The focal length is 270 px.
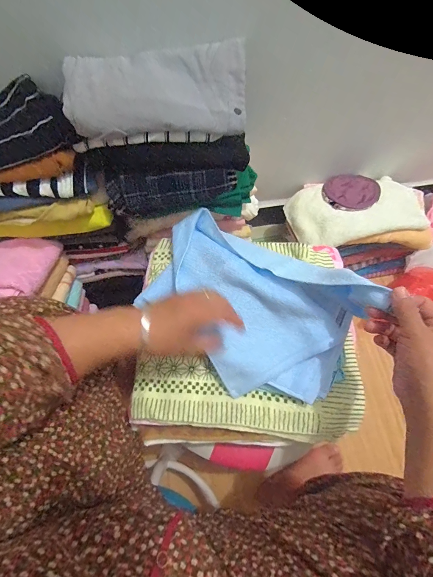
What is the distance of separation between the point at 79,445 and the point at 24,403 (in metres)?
0.134

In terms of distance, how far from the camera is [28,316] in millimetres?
314

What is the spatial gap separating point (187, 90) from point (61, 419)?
0.491 m

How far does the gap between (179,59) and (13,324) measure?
43.3cm

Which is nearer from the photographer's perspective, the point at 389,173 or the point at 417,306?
the point at 417,306

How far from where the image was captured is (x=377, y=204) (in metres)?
0.691

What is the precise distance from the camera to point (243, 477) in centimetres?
66.2

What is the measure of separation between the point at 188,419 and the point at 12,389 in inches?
9.21

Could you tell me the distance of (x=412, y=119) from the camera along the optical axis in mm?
777

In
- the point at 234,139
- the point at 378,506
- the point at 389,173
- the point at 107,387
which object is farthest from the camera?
the point at 389,173

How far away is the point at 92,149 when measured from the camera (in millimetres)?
441

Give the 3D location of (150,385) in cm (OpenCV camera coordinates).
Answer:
(-10.3, 15.2, 42.7)

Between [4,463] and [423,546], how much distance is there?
1.342 feet

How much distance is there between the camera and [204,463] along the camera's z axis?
675 millimetres

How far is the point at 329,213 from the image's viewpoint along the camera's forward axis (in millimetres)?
705

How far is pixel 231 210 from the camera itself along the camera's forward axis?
0.558m

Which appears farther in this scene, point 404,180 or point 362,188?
point 404,180

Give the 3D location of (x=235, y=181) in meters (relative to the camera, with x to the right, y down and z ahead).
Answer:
(0.036, -0.206, 0.525)

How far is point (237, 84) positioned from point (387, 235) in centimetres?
51.4

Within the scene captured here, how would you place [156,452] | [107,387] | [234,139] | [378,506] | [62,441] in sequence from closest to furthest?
[378,506], [62,441], [107,387], [234,139], [156,452]

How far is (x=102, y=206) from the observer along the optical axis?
0.528m

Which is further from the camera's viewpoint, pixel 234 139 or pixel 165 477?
pixel 165 477

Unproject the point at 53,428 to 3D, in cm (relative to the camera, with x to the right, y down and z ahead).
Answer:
(-19.7, 16.8, 33.0)
